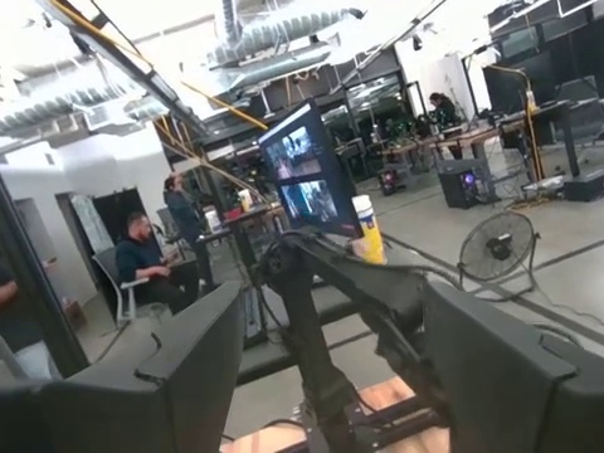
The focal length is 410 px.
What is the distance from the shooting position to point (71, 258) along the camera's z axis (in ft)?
17.029

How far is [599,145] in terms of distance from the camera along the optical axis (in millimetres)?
5278

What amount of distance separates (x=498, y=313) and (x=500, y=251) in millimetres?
3047

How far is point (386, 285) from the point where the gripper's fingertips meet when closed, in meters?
0.348

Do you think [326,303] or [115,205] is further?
[115,205]

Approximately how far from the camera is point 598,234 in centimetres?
326.8

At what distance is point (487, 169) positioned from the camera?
204.66 inches

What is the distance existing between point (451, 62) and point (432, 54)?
292mm

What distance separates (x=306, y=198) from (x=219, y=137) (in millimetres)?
4665

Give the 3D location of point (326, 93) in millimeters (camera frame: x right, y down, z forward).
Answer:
(376, -2027, 6226)

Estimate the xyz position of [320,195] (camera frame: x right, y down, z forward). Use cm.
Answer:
(5.3, -8.8, 117.4)

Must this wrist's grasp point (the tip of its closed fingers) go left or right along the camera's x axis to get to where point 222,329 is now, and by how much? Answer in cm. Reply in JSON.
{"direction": "left", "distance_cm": 2.6}

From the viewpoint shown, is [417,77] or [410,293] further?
[417,77]

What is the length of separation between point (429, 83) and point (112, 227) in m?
4.867

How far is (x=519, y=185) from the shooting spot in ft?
16.427

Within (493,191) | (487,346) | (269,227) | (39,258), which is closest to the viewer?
(487,346)

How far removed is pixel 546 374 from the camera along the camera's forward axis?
0.062 m

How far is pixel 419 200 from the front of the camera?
20.997 feet

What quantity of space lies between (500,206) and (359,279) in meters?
4.901

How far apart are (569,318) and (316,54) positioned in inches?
182.91

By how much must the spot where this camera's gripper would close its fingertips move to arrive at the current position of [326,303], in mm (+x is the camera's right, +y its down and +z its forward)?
(56, 189, 983)

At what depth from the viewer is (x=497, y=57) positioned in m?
5.470

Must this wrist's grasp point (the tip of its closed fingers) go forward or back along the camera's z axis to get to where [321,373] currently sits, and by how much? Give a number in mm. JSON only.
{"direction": "forward", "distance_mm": 578}

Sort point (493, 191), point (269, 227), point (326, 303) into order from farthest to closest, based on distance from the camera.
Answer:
1. point (493, 191)
2. point (269, 227)
3. point (326, 303)

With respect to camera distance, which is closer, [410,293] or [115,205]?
[410,293]

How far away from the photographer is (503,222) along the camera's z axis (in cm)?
286.2

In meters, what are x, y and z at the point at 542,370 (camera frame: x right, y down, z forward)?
(0.038, 0.022, 0.063)
